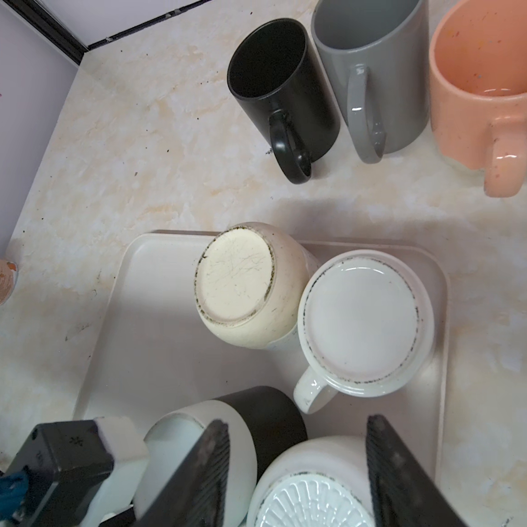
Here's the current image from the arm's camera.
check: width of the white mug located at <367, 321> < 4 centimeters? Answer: no
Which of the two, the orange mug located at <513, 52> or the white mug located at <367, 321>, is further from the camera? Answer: orange mug
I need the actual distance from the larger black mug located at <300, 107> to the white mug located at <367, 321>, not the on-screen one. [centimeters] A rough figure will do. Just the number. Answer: 19
